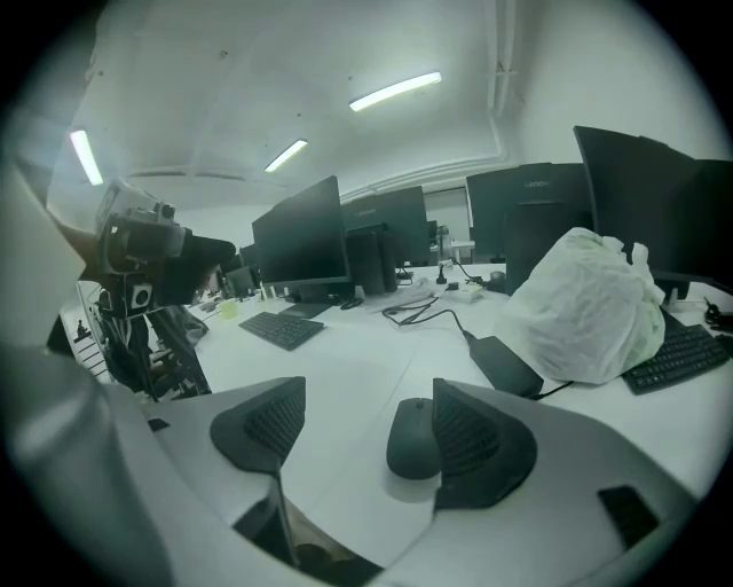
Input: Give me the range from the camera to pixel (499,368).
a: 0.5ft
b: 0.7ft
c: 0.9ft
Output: b: 0.7ft
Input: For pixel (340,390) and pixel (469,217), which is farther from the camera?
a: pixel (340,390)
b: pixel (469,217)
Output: b: pixel (469,217)
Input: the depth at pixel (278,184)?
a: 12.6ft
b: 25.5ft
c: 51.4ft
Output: a: 12.6ft
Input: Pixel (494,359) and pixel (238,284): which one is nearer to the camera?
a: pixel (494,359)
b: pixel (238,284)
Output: a: pixel (494,359)
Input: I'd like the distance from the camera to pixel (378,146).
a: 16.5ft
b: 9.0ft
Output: b: 9.0ft
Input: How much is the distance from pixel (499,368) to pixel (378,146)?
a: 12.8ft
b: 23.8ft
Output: a: 12.8ft
